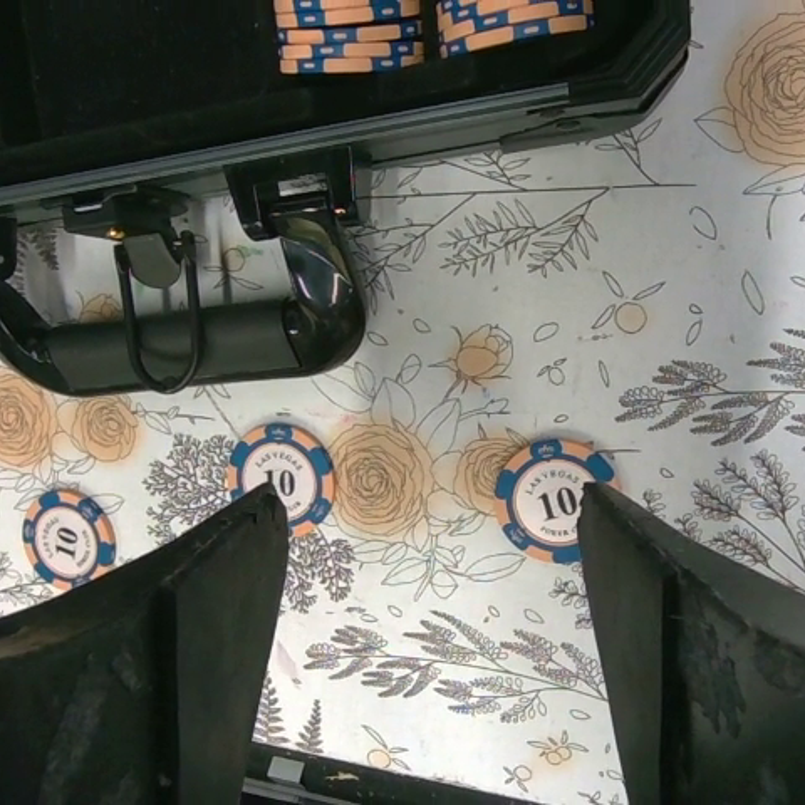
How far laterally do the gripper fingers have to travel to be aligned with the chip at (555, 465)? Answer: 38 mm right.
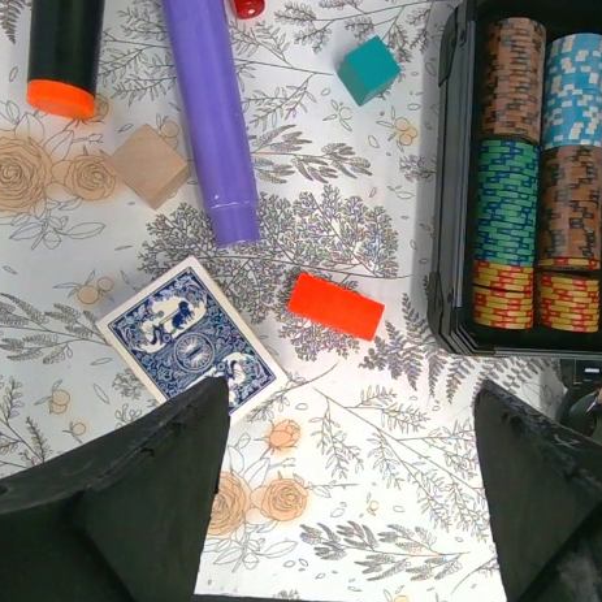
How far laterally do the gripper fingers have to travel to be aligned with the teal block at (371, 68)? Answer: 10 mm right.
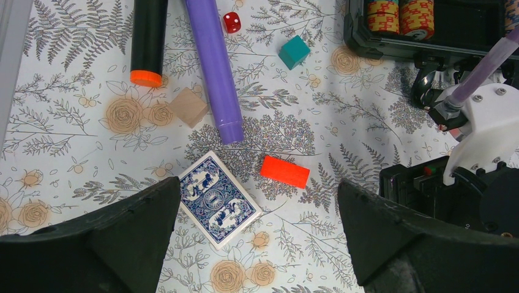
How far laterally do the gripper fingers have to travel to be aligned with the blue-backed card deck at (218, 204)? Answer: 44 mm left.
